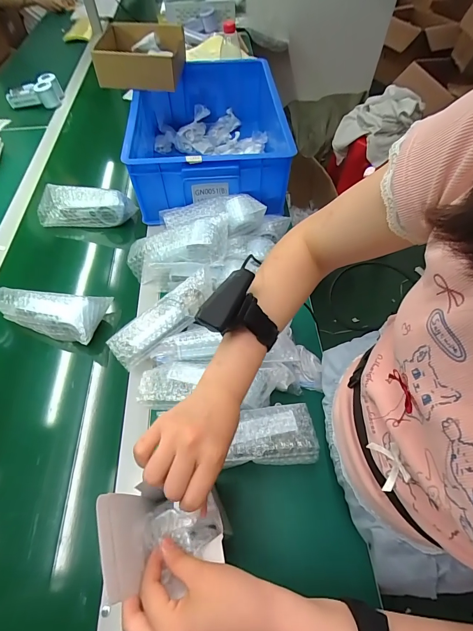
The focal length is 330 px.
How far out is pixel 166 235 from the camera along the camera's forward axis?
0.624 metres

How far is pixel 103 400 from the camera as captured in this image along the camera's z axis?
0.521 meters

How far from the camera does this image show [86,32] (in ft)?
4.704

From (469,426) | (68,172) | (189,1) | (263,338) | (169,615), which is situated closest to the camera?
(469,426)

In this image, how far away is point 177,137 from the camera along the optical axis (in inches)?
35.13

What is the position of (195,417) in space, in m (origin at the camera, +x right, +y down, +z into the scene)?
(-0.036, 0.089, 0.285)

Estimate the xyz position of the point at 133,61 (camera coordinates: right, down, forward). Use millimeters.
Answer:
(-223, -548, 703)

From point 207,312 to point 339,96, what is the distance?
1980mm

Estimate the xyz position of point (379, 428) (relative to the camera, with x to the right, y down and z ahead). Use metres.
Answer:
(0.139, 0.109, 0.316)

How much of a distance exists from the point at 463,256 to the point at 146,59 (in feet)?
2.630

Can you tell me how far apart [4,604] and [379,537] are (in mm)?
828

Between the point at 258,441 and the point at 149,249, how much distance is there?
1.336 feet

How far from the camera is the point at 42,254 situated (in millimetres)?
1650

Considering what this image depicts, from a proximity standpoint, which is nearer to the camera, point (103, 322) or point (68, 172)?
point (103, 322)

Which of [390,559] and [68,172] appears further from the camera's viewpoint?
[68,172]

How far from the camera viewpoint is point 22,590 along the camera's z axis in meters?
0.750

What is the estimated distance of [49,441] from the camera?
91.7cm

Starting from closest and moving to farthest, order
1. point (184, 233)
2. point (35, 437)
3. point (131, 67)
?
point (184, 233), point (131, 67), point (35, 437)

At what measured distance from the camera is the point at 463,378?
0.663ft

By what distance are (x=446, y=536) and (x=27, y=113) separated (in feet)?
4.726

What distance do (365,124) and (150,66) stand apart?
88.9 cm

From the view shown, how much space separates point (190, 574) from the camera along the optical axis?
10.03 inches

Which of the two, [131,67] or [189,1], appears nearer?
[131,67]
